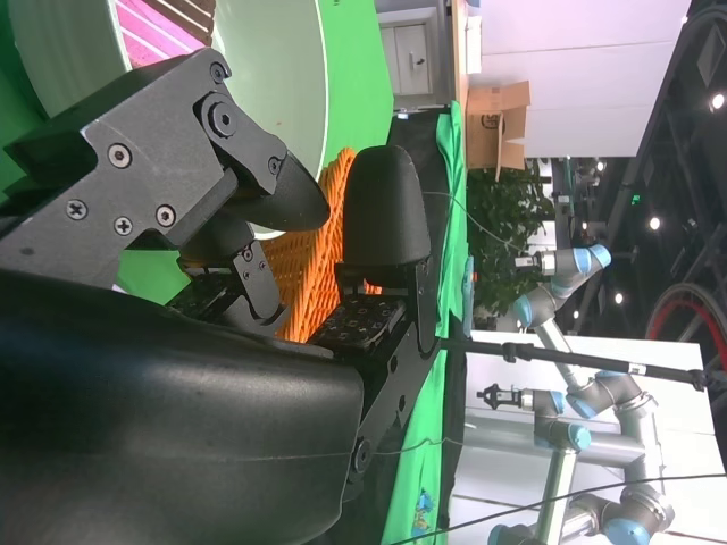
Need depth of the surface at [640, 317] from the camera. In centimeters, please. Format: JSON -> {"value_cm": 524.5}
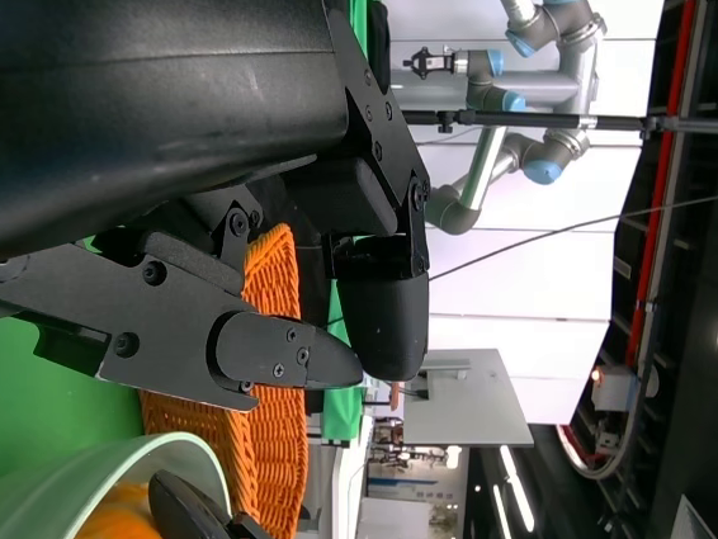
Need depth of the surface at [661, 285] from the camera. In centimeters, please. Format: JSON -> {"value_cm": 409.4}
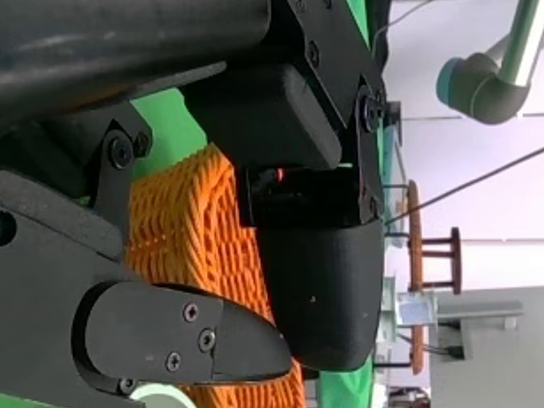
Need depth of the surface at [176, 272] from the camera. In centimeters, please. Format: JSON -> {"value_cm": 34.7}
